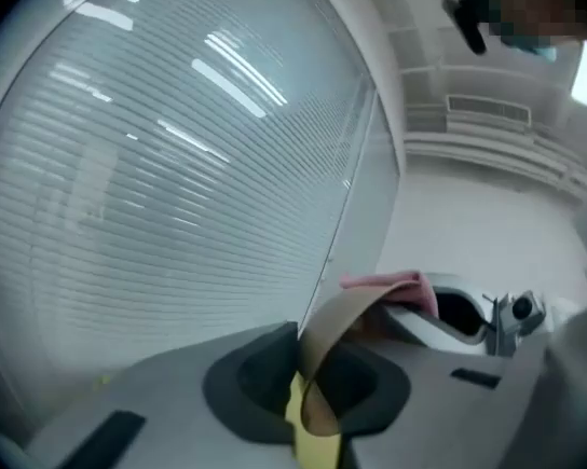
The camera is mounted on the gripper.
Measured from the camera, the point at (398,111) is 116 centimetres away.
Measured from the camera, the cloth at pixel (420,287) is 8 centimetres away.
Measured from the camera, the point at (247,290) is 46 centimetres away.
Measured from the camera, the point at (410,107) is 135 centimetres away.
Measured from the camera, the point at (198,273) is 35 centimetres away.
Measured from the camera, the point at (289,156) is 47 centimetres away.
